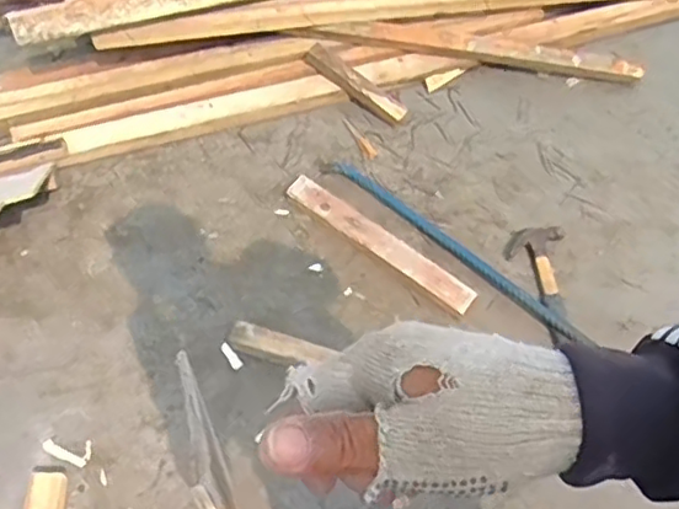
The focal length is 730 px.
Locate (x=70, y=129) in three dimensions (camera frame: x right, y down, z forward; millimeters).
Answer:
(-618, -287, 1698)

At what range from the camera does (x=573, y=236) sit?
62.68 inches

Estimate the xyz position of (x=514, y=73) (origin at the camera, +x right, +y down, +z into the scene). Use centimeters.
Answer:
(41.4, -42.8, 173.1)

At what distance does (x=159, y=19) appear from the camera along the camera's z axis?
160.6cm

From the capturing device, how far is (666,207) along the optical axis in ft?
5.339

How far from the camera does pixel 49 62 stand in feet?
6.036

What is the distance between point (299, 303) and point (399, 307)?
212 millimetres

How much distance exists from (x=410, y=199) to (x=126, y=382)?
0.732 m

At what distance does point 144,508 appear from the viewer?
1398 millimetres

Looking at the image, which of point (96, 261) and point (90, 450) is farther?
point (96, 261)

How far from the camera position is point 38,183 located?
159.3cm

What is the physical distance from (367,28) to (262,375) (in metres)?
0.825

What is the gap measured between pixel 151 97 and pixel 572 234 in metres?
1.014

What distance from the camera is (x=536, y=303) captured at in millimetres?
1497

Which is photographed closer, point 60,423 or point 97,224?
point 60,423

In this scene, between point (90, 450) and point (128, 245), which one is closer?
point (90, 450)

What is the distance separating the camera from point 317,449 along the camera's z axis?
26.0cm

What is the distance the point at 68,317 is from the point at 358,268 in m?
0.635

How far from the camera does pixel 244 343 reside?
147.7cm

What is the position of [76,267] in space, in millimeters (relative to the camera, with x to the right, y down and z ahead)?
(-580, 29, 1625)

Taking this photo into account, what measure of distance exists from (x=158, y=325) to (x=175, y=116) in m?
0.516
